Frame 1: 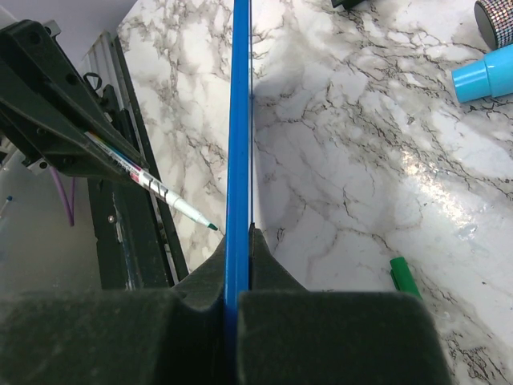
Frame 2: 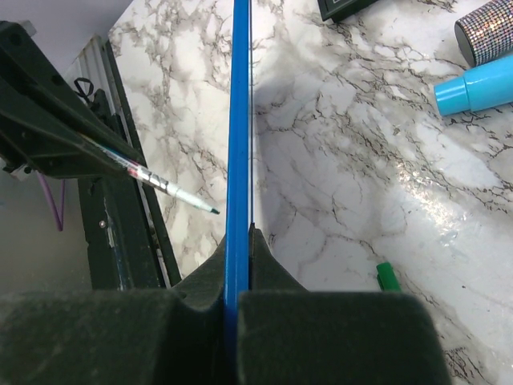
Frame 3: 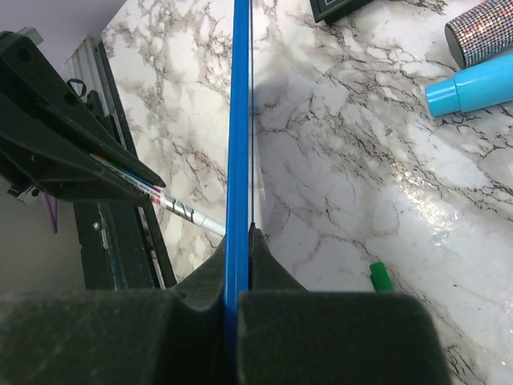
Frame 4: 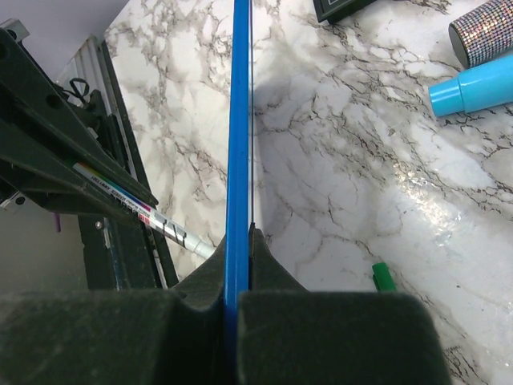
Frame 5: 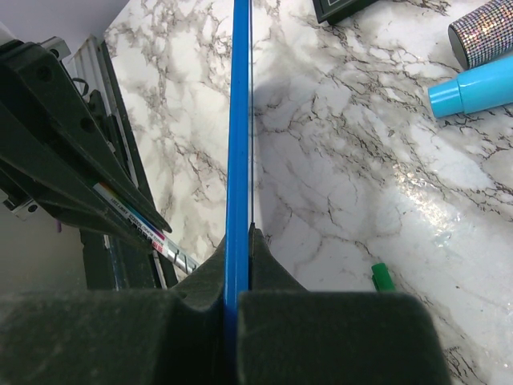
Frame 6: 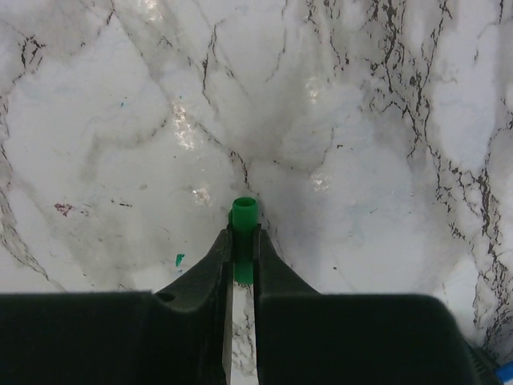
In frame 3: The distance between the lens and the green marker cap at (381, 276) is 24 cm.
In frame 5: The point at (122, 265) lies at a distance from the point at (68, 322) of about 43 cm.
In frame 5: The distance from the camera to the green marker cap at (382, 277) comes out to 24 cm.
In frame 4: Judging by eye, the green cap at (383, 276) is 24 cm from the camera.
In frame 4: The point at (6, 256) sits 63 cm from the camera.
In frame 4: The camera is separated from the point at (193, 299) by 7 cm.
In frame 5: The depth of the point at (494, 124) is 23 cm.
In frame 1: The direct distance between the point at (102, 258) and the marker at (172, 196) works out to 31 cm.
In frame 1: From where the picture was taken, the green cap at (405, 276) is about 23 cm away.
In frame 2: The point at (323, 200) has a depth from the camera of 29 cm.
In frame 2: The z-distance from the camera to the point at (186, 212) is 39 cm.
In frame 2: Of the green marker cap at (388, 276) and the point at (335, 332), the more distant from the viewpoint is the green marker cap at (388, 276).
